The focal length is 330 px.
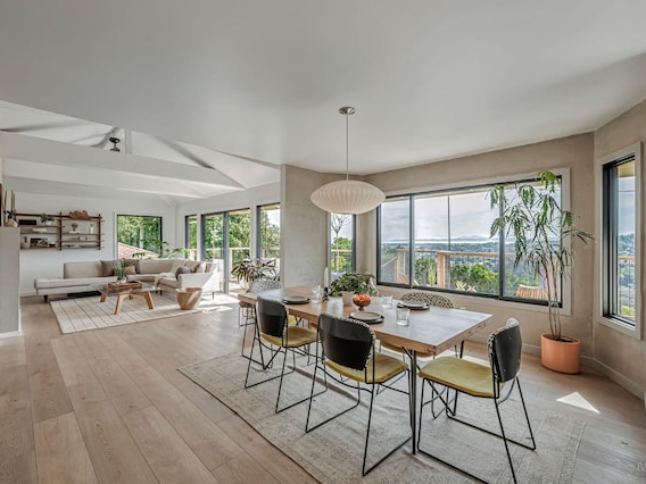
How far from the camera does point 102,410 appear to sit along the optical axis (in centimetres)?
247

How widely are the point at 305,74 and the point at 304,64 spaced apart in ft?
0.44

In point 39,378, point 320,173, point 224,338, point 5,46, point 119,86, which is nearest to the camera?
point 5,46

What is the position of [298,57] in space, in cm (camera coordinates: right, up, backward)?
(-16, 119, -210)

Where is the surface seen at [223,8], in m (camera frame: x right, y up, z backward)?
(-0.51, 1.19, -1.64)

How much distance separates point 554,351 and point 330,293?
2.38 metres

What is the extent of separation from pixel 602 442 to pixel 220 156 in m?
6.51

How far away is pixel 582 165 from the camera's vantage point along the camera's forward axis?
11.7 feet

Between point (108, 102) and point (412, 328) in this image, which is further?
point (108, 102)

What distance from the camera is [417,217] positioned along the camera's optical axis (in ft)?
16.7

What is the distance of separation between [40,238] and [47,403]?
738 centimetres

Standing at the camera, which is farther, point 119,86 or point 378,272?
point 378,272

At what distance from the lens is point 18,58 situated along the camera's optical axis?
6.69ft

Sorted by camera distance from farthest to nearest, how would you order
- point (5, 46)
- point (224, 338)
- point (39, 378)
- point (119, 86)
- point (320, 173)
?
1. point (320, 173)
2. point (224, 338)
3. point (39, 378)
4. point (119, 86)
5. point (5, 46)

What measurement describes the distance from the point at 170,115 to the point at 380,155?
8.64 feet

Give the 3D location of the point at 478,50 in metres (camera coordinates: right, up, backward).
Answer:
(0.96, 1.18, -2.05)

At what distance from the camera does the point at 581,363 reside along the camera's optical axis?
355 cm

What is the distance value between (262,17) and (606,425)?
3.51 meters

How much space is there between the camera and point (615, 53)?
2.11 m

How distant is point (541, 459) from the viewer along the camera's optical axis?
2.02 m

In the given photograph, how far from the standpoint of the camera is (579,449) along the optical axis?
2135 millimetres

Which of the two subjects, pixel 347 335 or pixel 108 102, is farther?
pixel 108 102

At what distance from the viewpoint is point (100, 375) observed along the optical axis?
312 centimetres
